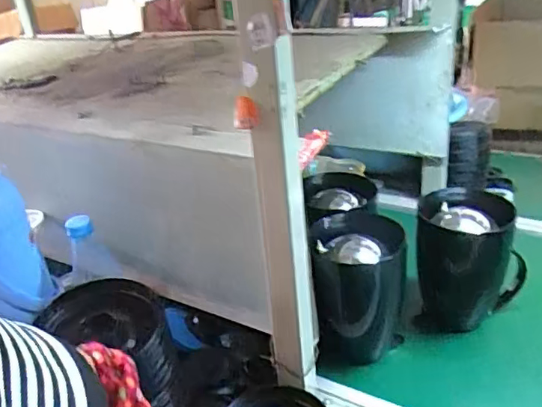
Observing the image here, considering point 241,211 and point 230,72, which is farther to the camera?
point 230,72

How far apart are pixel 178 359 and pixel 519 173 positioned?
907mm

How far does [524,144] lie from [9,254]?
156.9 cm

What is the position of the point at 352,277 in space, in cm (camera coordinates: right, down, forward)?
(10.5, 9.4, 68.6)

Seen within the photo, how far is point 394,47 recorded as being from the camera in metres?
0.97

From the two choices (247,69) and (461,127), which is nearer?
(247,69)

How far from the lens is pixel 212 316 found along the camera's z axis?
77.8 cm

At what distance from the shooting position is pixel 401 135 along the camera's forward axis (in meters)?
1.08

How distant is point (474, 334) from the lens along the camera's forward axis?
2.637 ft

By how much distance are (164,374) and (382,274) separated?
288 millimetres

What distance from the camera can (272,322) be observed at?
2.343ft

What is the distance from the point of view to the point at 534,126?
169.3 cm

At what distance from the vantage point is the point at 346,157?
47.28 inches

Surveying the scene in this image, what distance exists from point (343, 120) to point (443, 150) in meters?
0.23

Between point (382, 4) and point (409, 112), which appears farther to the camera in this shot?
point (382, 4)

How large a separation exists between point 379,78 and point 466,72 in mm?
1228

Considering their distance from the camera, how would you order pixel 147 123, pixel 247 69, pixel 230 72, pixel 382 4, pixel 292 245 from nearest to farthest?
pixel 247 69 → pixel 292 245 → pixel 147 123 → pixel 230 72 → pixel 382 4

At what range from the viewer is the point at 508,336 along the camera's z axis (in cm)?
79.7

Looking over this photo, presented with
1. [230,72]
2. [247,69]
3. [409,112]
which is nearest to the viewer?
[247,69]

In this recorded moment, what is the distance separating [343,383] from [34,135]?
585mm

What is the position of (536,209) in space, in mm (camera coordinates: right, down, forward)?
(579, 14, 1172)

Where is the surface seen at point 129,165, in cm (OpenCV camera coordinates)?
(-19.5, -5.2, 74.0)

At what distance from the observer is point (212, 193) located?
67.8cm
